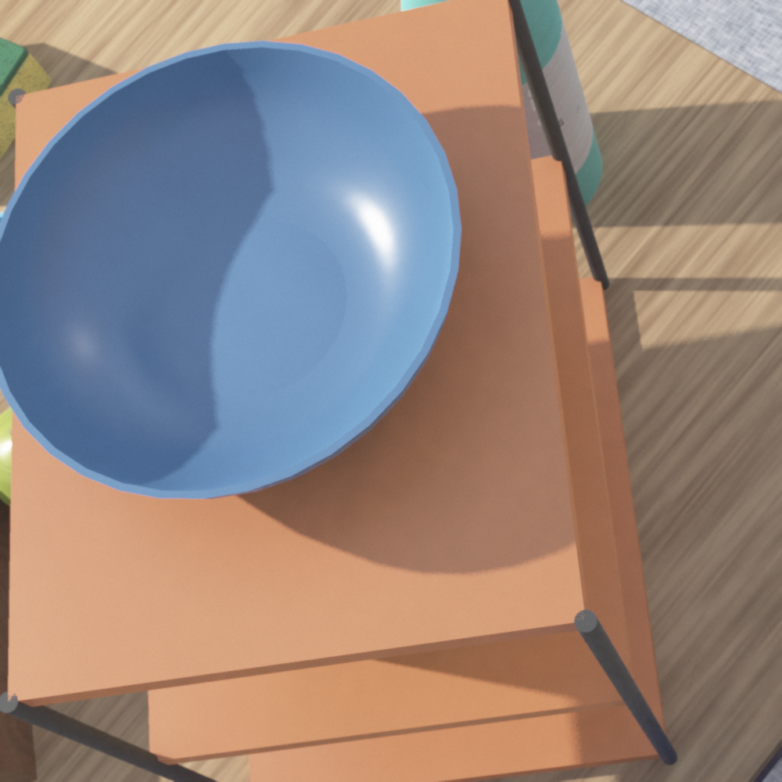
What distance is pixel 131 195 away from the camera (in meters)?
0.680

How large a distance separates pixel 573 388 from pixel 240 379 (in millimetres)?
187

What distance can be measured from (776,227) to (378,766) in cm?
37.4

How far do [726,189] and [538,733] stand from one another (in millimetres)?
331

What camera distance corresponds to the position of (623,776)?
85.2 centimetres

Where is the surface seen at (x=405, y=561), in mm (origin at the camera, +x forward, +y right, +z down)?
(611, 5, 63)

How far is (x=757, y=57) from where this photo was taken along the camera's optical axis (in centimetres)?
204.3

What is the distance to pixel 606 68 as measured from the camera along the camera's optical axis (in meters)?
1.007

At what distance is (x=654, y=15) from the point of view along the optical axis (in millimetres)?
2102

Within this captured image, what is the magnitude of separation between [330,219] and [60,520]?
0.160m

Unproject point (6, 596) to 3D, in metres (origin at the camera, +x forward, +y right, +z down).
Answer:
(0.961, -0.222, 0.119)

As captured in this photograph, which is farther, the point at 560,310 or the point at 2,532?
the point at 2,532

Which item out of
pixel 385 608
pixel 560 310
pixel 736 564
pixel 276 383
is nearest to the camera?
pixel 385 608

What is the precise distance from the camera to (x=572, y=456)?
0.759m

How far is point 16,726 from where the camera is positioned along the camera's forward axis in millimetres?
926

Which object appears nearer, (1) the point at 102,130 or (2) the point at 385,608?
(2) the point at 385,608

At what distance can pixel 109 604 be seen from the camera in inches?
24.99

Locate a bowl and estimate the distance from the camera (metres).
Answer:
(225, 270), 0.671 metres
